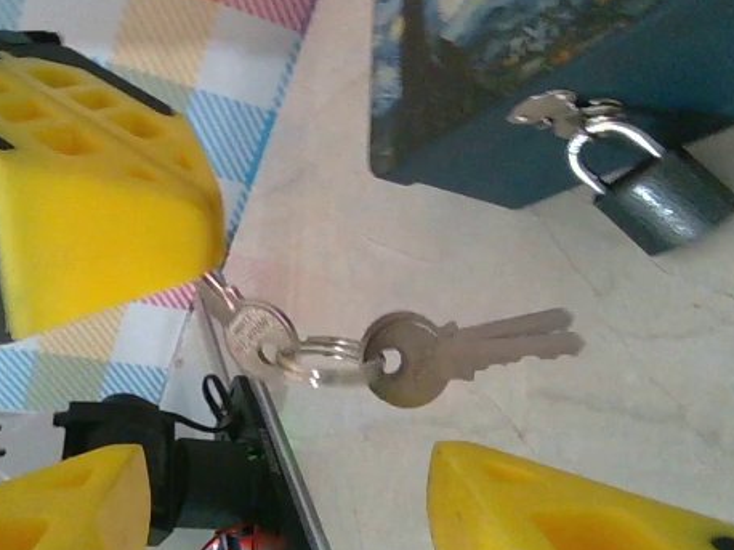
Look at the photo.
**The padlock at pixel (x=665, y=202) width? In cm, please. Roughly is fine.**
about 3 centimetres

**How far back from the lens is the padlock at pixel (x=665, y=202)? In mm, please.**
about 199 millimetres

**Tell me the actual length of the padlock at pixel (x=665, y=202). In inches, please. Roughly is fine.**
about 2 inches

